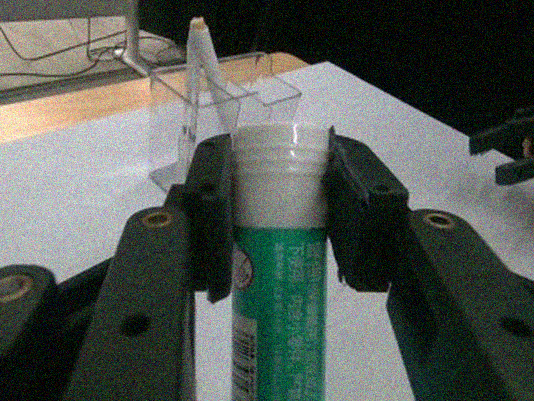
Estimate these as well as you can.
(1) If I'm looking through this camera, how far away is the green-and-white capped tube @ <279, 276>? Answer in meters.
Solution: 0.094 meters
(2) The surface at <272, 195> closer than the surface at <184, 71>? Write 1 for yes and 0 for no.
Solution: 1
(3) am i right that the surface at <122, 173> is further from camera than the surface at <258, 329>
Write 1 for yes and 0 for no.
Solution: 1
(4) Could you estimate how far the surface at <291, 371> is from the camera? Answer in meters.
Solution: 0.090 meters
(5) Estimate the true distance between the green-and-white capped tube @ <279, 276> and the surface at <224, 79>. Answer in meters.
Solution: 0.247 meters
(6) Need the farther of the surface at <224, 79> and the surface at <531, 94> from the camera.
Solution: The surface at <531, 94>
